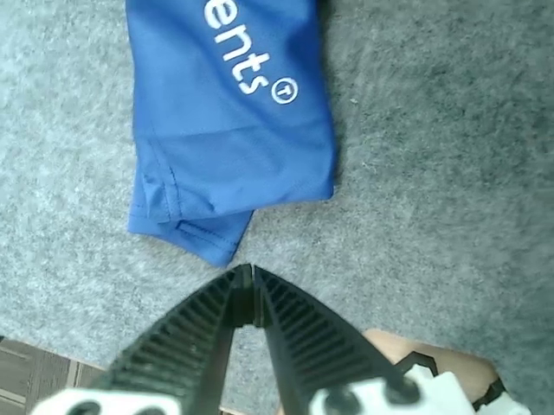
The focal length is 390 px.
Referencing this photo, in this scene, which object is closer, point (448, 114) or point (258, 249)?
point (448, 114)

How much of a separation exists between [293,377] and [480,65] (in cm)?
19.2

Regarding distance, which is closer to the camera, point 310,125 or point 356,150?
point 310,125

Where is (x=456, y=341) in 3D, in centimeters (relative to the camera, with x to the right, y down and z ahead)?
(10.7, 7.8, 23.2)

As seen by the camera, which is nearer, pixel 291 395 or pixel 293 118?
pixel 291 395

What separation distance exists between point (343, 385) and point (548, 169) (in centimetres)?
19.2

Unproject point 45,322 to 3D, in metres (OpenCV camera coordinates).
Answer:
(-0.160, 0.079, 0.273)

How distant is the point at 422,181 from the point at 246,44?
0.393 ft

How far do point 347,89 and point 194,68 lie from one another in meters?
0.08

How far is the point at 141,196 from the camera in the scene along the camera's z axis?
23.1 cm

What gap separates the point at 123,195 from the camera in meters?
0.25

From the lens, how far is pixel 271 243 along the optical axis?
0.24m

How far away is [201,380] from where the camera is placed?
8.4 cm

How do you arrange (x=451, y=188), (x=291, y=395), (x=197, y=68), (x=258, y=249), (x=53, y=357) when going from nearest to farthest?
(x=291, y=395), (x=197, y=68), (x=451, y=188), (x=258, y=249), (x=53, y=357)

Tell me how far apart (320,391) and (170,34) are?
17.4 cm

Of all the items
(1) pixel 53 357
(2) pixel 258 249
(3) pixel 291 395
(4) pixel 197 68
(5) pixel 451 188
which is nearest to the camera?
(3) pixel 291 395

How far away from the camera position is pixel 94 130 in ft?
0.79

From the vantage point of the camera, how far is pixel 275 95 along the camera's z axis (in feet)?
0.62

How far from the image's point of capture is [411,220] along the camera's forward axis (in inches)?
8.79

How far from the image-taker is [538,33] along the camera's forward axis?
0.20m

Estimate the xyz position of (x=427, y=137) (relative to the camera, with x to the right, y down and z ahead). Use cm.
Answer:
(8.3, -3.9, 21.4)

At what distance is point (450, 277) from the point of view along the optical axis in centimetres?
22.7

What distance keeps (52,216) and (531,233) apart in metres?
0.29
